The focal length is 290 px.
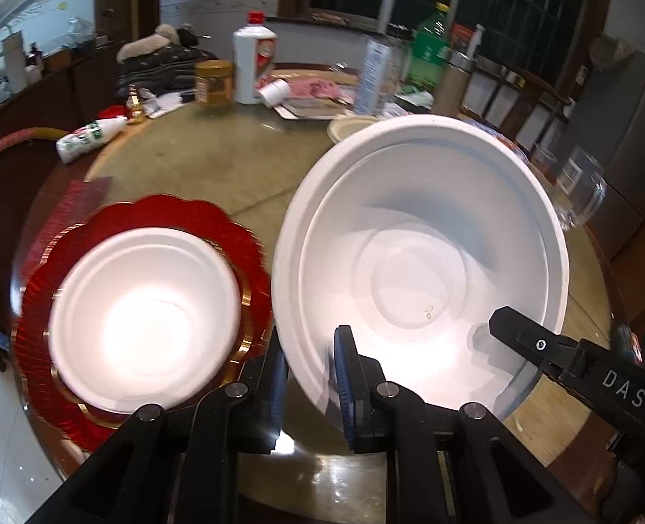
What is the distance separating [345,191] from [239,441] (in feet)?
0.348

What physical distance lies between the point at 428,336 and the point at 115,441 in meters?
0.154

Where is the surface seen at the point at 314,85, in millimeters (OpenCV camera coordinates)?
(-14, -357, 510)

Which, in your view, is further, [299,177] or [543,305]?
[299,177]

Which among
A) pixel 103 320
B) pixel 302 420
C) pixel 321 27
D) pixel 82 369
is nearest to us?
pixel 82 369

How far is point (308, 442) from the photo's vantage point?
191 mm

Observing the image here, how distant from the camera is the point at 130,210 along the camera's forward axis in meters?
0.206

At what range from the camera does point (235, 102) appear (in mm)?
522

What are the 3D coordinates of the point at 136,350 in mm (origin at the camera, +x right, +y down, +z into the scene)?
(-125, 61, 160)

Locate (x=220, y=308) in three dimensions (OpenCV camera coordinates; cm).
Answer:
(-6.1, 2.8, 16.4)

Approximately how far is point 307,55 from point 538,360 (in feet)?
5.782

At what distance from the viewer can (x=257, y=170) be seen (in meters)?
0.383

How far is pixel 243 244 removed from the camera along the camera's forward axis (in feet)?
0.667

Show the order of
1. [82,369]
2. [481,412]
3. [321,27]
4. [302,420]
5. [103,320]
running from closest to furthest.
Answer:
[481,412], [82,369], [103,320], [302,420], [321,27]

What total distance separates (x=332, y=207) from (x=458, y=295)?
0.095 meters

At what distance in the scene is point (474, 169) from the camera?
0.131 metres

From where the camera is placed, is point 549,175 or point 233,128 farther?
point 549,175

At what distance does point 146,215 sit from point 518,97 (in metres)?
1.610

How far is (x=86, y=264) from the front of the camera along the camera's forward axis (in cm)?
15.7

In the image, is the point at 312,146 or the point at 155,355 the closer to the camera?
the point at 155,355

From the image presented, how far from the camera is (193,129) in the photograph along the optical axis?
1.427ft

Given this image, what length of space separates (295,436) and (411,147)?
20.8 centimetres

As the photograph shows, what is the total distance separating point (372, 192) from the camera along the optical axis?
0.139 metres
